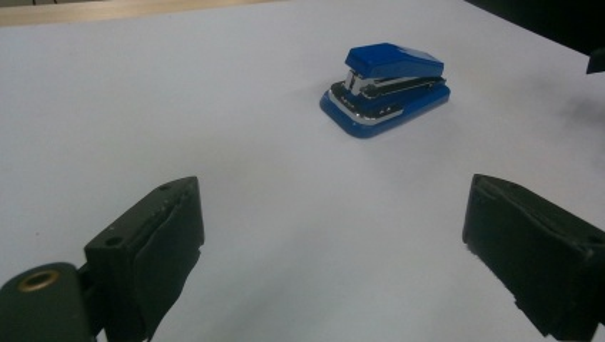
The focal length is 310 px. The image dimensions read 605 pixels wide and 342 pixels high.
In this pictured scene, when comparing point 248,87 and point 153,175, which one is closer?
point 153,175

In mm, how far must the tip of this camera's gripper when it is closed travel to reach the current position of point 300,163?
105

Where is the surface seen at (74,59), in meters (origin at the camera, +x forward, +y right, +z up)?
(0.256, -0.190, 0.094)

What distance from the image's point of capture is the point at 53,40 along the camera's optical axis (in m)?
0.268

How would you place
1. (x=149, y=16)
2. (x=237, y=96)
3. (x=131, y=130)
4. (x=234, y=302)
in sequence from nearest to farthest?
(x=234, y=302)
(x=131, y=130)
(x=237, y=96)
(x=149, y=16)

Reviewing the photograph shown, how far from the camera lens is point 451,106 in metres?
0.303

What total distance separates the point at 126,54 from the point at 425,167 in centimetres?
27.1

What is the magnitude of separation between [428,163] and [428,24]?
0.304 metres

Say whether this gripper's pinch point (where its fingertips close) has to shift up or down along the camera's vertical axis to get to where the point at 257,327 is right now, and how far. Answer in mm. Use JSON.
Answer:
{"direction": "down", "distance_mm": 64}

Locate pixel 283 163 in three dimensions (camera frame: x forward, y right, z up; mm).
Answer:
(214, -13, 6)

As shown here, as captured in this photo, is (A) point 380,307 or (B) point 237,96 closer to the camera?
(A) point 380,307

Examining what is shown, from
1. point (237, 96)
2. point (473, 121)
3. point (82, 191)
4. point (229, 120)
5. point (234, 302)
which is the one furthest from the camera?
point (473, 121)

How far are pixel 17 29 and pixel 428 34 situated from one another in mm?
452

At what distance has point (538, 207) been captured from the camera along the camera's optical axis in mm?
72

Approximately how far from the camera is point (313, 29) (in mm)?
371

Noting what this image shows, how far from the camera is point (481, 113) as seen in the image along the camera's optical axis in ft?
0.994

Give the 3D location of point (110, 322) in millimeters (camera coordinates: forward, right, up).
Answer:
(64, -40, -32)

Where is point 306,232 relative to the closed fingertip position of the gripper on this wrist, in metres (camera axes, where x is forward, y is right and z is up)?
(0.066, -0.008, -0.028)

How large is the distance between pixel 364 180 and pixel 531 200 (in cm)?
14.1

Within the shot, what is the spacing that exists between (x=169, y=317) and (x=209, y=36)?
27.5 centimetres

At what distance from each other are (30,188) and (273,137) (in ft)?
0.480

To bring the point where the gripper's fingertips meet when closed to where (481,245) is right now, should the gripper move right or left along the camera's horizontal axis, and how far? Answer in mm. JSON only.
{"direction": "right", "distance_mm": 39}

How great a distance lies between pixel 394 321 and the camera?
153mm

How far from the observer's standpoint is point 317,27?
37.5 centimetres

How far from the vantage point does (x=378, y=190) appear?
0.211 m

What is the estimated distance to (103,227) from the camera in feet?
0.527
